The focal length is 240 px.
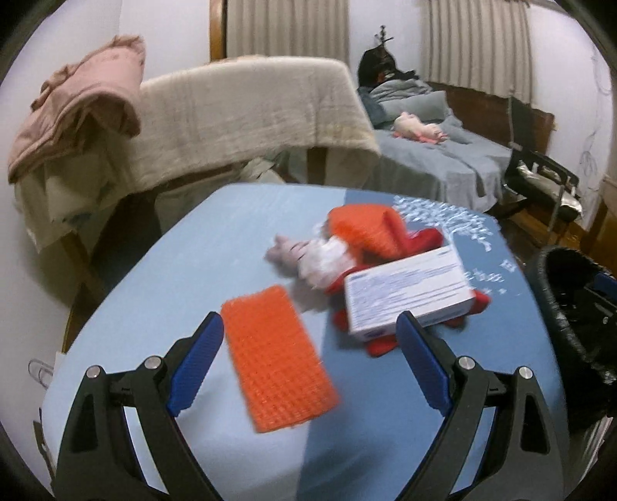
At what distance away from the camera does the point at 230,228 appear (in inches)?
13.57

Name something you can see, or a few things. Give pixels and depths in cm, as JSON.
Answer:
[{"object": "pale pink-and-white wad", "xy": [309, 259], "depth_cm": 20.7}, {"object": "white box", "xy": [409, 295], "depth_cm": 17.3}]

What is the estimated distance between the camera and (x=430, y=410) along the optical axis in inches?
5.45

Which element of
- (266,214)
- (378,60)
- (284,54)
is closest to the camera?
(266,214)

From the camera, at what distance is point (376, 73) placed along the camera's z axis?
2244 millimetres

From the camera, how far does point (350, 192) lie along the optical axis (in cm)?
42.8

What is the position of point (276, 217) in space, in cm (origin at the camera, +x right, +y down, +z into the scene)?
(-5.3, -5.5, 36.4)

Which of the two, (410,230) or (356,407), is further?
(410,230)

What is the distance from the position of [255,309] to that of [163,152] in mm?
481

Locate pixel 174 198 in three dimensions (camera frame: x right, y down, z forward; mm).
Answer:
(-1085, -433, 1631)

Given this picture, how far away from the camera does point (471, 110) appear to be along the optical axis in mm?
1886

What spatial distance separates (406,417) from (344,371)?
65 mm

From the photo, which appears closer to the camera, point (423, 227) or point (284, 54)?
point (423, 227)

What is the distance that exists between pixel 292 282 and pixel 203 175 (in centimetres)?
206.8

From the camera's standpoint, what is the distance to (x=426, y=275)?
176 mm

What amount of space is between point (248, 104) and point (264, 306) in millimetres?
496

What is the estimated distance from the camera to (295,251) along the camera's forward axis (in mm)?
246

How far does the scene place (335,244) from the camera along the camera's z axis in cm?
21.0
